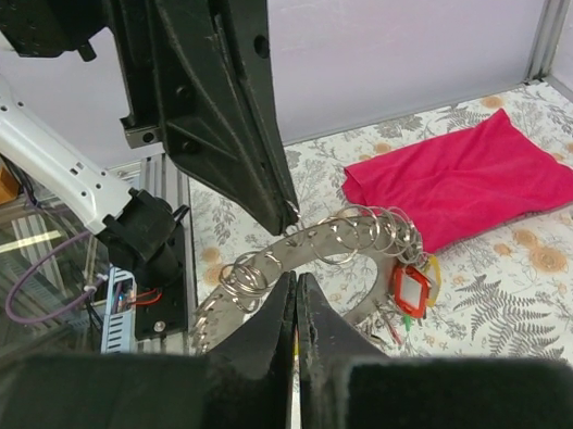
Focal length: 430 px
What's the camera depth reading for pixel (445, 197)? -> 24.5 in
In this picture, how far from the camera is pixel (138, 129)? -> 8.7 in
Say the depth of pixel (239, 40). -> 7.3 in
